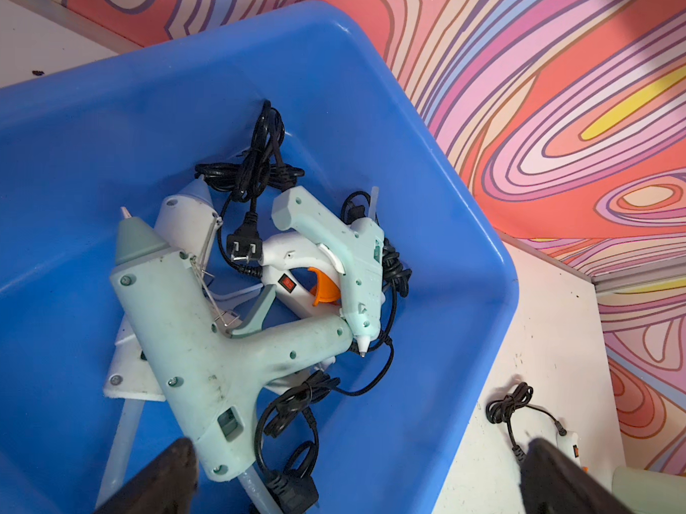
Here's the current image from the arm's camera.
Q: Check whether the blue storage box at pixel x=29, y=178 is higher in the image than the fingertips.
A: yes
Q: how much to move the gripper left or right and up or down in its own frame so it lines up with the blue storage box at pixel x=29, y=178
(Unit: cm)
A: 17.1 cm left and 4.7 cm up
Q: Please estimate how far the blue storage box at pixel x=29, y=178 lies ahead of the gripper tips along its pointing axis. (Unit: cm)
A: 11.4 cm
